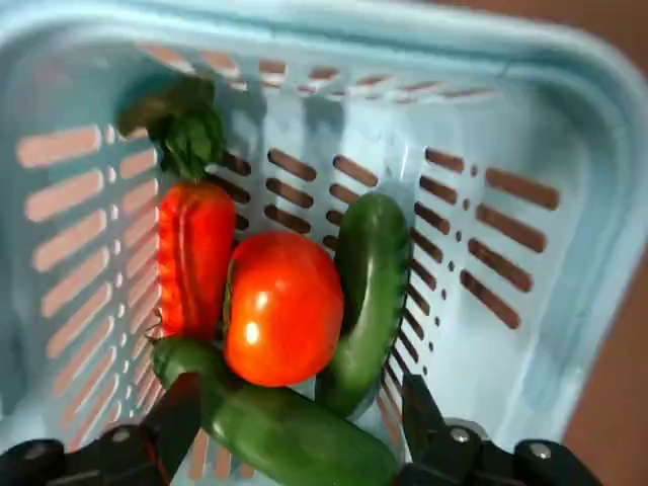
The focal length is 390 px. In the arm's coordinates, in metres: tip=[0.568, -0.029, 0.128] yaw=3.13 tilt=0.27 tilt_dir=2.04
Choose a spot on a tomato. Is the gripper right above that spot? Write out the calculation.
Tomato: pixel (287, 299)
Spot straight below the gripper: (296, 317)
Error right in the picture ≈ -0.004 m
Error up in the picture ≈ 0.010 m
Picture right, in the arm's axes = (cos(yaw), sin(yaw)) = (cos(3.13), sin(3.13)) = (-1.000, 0.012)
Picture up, in the arm's axes = (-sin(yaw), cos(yaw)) = (-0.012, -1.000)
Move = error right × picture right + error up × picture up = -0.004 × (-1.000, 0.012) + 0.010 × (-0.012, -1.000) = (0.004, -0.010) m
New position = tip + move = (0.568, -0.029) + (0.004, -0.010) = (0.572, -0.039) m
Distance to move = √(0.004² + (-0.010)²) = 0.011 m
Lined up (within 0.02 m)? 0.011 < 0.02, so yes
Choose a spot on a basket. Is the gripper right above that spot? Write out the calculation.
Basket: pixel (500, 127)
Spot straight below the gripper: (296, 317)
Error right in the picture ≈ 0.086 m
Error up in the picture ≈ 0.094 m
Picture right, in the arm's axes = (cos(yaw), sin(yaw)) = (cos(3.13), sin(3.13)) = (-1.000, 0.012)
Picture up, in the arm's axes = (-sin(yaw), cos(yaw)) = (-0.012, -1.000)
Move = error right × picture right + error up × picture up = 0.086 × (-1.000, 0.012) + 0.094 × (-0.012, -1.000) = (-0.087, -0.093) m
New position = tip + move = (0.568, -0.029) + (-0.087, -0.093) = (0.481, -0.122) m
Distance to move = √((-0.087)² + (-0.093)²) = 0.127 m
Lined up (within 0.02 m)? 0.127 ≥ 0.02, so no
